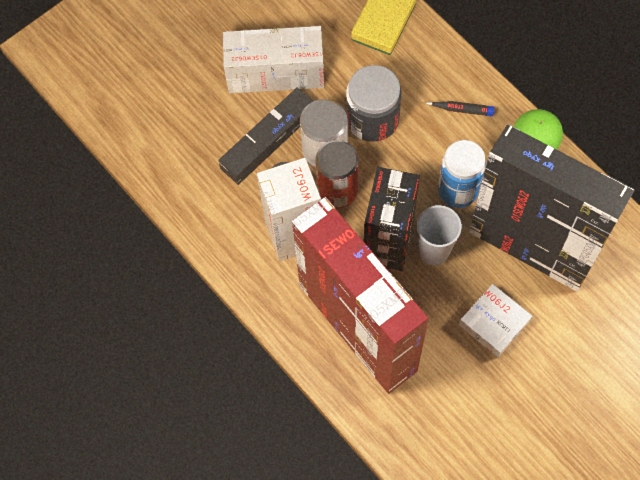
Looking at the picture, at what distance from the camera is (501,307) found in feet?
6.05

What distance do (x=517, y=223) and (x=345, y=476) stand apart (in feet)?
3.57

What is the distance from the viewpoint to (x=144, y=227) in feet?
9.59

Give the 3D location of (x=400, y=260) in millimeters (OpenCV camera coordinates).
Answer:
(124, 32, 1855)

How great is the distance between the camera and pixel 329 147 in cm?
184.5

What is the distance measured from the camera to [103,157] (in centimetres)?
198.2

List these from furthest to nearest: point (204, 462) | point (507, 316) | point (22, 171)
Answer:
point (22, 171) > point (204, 462) > point (507, 316)

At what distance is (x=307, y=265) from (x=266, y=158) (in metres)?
0.30

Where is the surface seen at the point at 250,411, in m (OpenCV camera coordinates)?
(-0.159, 0.391, 2.754)

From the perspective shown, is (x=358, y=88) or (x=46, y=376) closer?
(x=358, y=88)

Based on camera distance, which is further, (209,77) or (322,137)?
(209,77)

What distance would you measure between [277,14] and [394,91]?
1.006 ft

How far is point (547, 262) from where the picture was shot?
1.85 meters

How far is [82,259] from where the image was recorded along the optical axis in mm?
2896

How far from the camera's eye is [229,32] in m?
1.96

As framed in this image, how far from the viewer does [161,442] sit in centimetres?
273.3

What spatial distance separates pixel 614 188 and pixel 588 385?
0.36m

